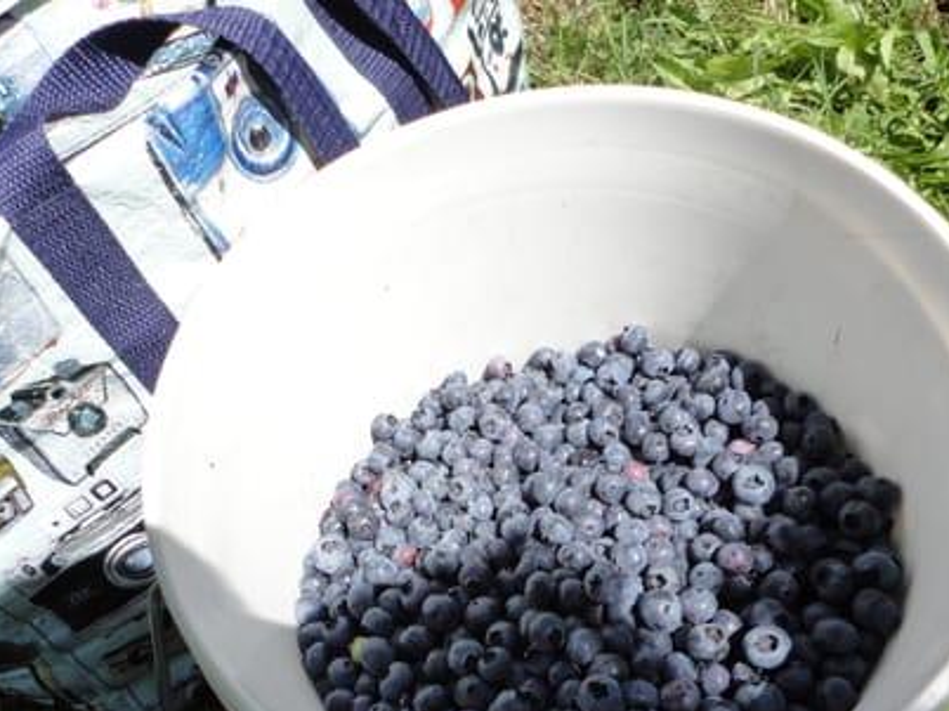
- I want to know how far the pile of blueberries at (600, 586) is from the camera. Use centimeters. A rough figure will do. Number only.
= 52
